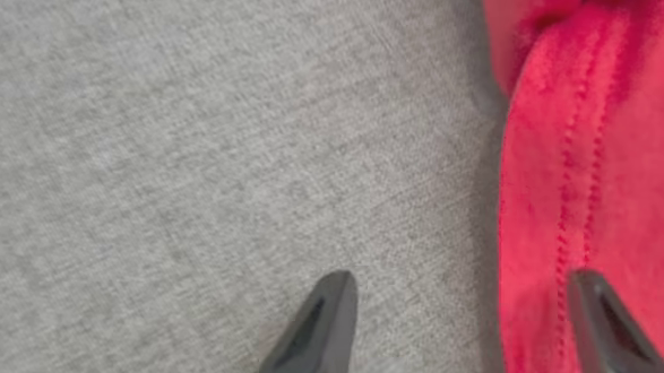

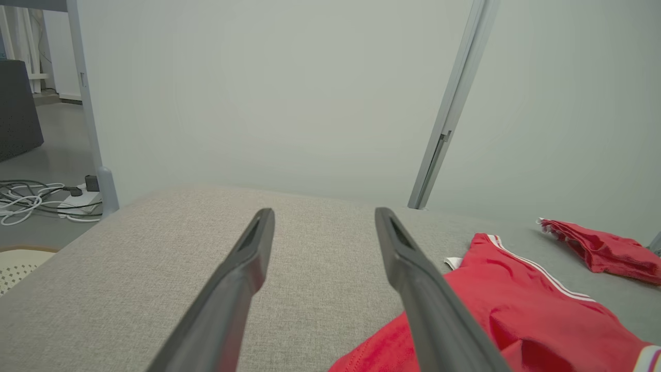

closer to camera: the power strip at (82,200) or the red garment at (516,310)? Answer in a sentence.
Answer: The nearer one is the red garment.
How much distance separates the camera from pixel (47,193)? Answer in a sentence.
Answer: Its depth is about 97 cm.
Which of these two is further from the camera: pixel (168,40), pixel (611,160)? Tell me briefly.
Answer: Pixel (611,160), I'd say.
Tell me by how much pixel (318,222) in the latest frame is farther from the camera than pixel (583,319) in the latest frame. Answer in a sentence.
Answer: Pixel (318,222) in the latest frame sits 17 cm further back.
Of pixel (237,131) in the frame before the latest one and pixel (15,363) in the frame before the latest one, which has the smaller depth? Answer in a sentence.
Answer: The nearer one is pixel (15,363) in the frame before the latest one.
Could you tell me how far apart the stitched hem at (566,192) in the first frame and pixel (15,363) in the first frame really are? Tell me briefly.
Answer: Best guess: 11 cm.
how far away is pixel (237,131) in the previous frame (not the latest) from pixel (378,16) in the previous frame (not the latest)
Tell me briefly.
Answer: Best guess: 5 cm.
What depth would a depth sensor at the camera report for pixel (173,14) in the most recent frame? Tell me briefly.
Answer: 58 cm or so.
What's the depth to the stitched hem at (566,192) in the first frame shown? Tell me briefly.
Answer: 11 cm, roughly.
